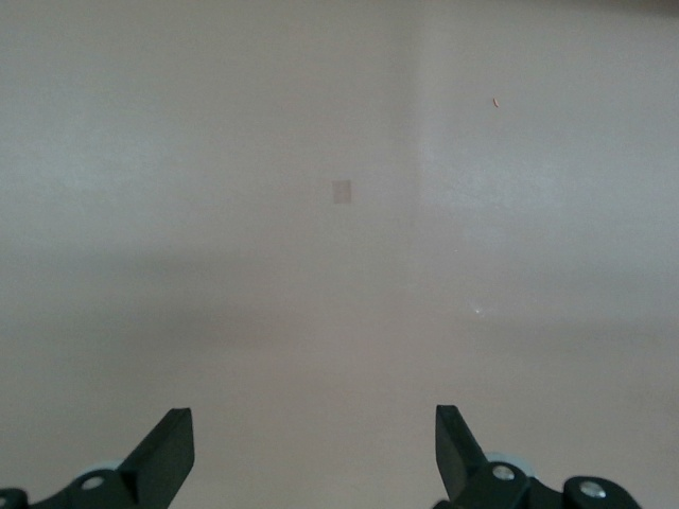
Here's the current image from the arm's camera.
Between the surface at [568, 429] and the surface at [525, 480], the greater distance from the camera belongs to the surface at [568, 429].
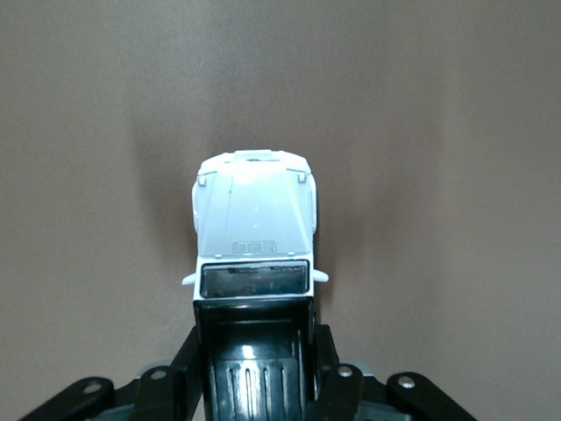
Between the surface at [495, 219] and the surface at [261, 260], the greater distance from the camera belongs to the surface at [495, 219].
